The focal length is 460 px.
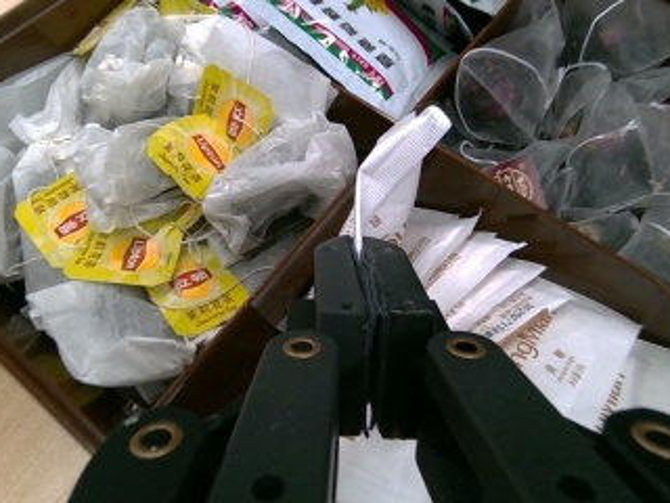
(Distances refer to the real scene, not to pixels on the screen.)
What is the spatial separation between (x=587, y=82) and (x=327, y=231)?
0.12 m

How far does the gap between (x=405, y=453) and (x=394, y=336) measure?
69 mm

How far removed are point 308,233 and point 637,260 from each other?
111mm

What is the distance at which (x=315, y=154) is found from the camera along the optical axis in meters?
0.14

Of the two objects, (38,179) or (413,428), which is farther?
(38,179)

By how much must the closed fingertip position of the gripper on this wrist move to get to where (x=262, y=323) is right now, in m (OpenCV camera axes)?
(-0.028, 0.015, 0.028)

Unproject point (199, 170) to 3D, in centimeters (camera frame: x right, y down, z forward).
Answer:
(-4.3, -2.6, 14.4)

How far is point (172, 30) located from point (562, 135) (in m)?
0.15

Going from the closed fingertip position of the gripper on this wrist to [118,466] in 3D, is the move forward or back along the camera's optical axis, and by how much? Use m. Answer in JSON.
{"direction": "back", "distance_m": 0.062}

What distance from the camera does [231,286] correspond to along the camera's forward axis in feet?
0.49

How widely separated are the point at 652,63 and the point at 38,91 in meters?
0.23

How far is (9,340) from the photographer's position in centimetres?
10.8

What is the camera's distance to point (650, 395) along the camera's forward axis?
141mm

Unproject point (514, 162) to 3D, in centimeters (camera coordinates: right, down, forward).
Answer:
(6.3, -3.1, 16.3)

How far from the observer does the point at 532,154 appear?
16.6 cm

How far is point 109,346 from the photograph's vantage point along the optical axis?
0.407 ft

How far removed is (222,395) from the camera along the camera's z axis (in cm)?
13.5

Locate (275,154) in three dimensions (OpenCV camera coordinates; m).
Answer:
(-0.019, -0.031, 0.146)

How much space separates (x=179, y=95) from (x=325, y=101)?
0.06 meters

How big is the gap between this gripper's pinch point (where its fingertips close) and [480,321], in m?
0.05

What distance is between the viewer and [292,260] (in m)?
0.14

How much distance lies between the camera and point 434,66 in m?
0.19

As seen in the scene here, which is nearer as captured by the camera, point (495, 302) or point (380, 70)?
point (495, 302)

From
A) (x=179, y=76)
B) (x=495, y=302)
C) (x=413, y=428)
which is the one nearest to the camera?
(x=413, y=428)

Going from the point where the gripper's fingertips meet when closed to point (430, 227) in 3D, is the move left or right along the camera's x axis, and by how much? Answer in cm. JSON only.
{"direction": "right", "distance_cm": 2.9}

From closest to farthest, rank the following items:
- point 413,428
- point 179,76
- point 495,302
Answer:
point 413,428
point 495,302
point 179,76
